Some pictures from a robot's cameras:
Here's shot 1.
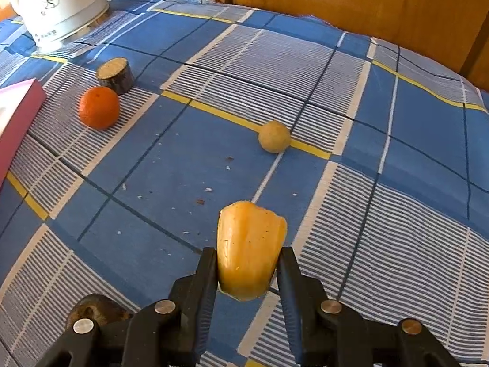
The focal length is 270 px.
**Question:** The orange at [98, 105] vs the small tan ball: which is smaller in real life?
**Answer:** The small tan ball.

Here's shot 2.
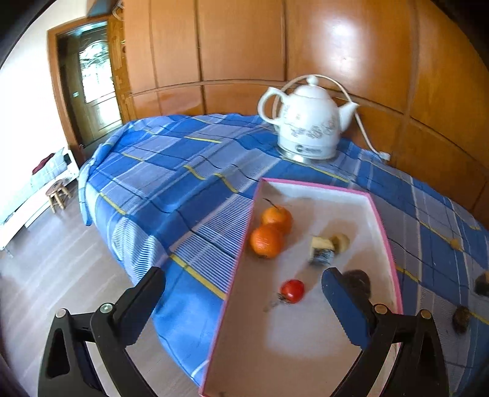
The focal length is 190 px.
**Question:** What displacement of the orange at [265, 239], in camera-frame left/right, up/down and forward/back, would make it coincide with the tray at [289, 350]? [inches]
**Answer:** Right: 0.8 inches, down: 4.1 inches, back: 2.4 inches.

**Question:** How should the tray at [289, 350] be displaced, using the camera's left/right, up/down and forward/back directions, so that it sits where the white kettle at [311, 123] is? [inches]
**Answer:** Right: 3.8 inches, up: 12.5 inches, forward: 7.7 inches.

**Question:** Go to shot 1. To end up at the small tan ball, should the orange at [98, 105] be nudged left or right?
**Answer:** Right.

